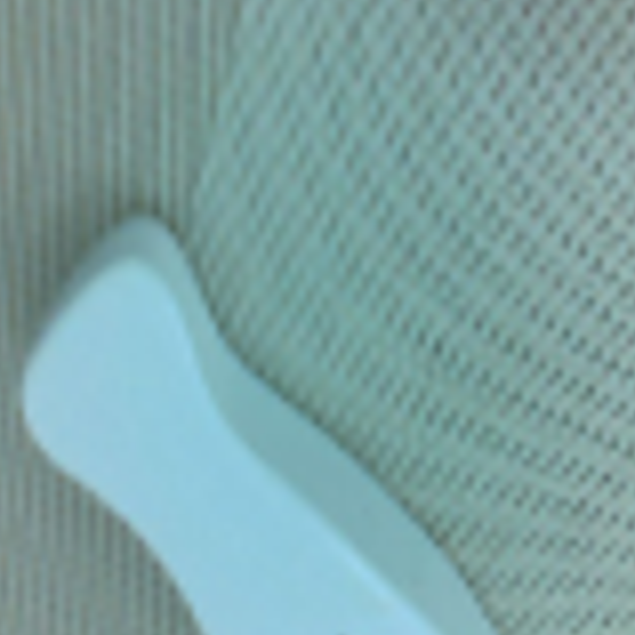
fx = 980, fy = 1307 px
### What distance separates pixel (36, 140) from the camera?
5 in.

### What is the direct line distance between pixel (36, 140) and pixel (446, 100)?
Best guess: 2 in.

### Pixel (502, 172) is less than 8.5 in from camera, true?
yes

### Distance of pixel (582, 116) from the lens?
Depth: 5 in.

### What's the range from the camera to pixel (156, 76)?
Approximately 5 in.

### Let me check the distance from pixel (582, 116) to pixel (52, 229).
~3 in

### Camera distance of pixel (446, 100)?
The camera is 5 in from pixel (446, 100).

